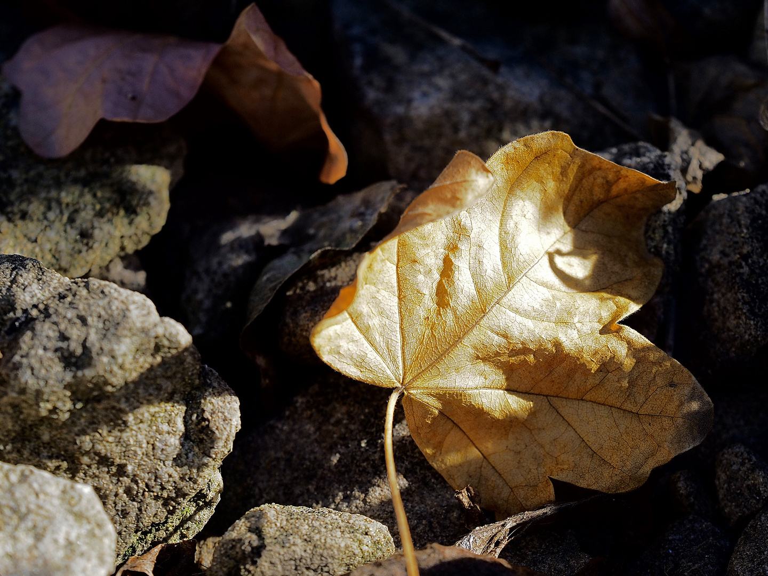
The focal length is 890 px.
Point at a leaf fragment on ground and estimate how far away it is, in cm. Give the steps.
Position in the image: (524, 332)
Edge pixels: (450, 169), (594, 488)
Apparent size = sqrt((594 - 450)**2 + (488 - 169)**2) = 350 px
Physical size ~ 5.6 cm
Distance = focal length * physical size / apparent size = 890 * 5.6 / 350 = 14.2 cm
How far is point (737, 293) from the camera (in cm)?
15.4
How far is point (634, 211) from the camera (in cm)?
15.3
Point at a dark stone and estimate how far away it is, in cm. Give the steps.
Position in the image: (337, 464)
Edge pixels: (238, 445), (452, 489)
Apparent size = sqrt((452 - 238)**2 + (489 - 445)**2) = 218 px
Physical size ~ 3.8 cm
Distance = focal length * physical size / apparent size = 890 * 3.8 / 218 = 15.5 cm
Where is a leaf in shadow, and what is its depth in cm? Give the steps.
Position in the image: (316, 242)
Edge pixels: (240, 337), (394, 181)
Apparent size = sqrt((394 - 240)**2 + (337 - 181)**2) = 219 px
Physical size ~ 4.2 cm
Distance = focal length * physical size / apparent size = 890 * 4.2 / 219 = 17.1 cm
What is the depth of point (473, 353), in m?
0.142
